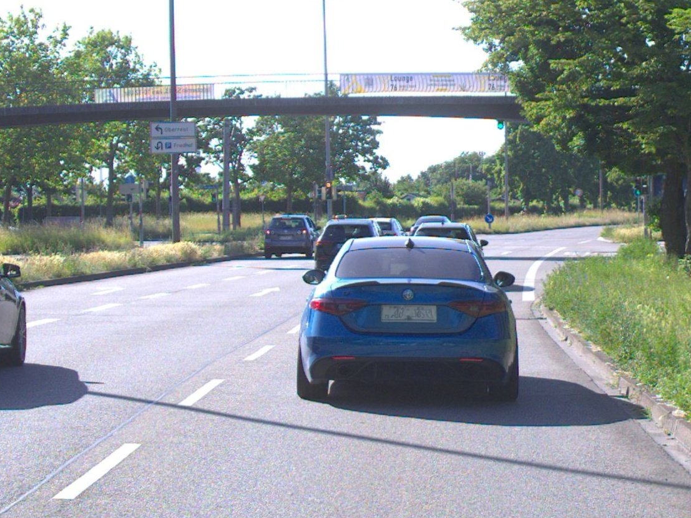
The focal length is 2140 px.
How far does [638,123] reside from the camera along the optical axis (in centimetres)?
4504

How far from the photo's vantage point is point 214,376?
20.6m

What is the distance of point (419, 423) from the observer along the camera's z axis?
651 inches

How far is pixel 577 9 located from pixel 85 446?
1292 inches

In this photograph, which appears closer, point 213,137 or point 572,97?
point 572,97

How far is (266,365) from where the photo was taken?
22575mm

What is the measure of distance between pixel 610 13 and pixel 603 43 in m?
5.97

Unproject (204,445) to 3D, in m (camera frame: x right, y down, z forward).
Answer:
(-0.97, 1.28, 14.80)

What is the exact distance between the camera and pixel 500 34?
149 feet

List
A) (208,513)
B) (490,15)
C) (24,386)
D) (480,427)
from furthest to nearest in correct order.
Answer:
(490,15)
(24,386)
(480,427)
(208,513)

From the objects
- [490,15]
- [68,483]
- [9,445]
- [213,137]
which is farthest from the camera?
[213,137]

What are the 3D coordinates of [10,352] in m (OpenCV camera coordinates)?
(-3.19, 0.88, 20.47)

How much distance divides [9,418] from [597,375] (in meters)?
7.04

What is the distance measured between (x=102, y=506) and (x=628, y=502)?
9.54 ft

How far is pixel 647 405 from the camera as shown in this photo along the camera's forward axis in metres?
18.2

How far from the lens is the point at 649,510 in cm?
1154

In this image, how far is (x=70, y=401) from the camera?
17899 mm

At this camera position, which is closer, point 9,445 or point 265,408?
point 9,445

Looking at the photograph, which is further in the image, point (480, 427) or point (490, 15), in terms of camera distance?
point (490, 15)

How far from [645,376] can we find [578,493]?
25.4 ft

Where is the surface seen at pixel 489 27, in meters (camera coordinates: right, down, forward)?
(3.03, -4.84, 44.81)

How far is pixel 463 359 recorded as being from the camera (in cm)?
1691

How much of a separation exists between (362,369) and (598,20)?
30014mm
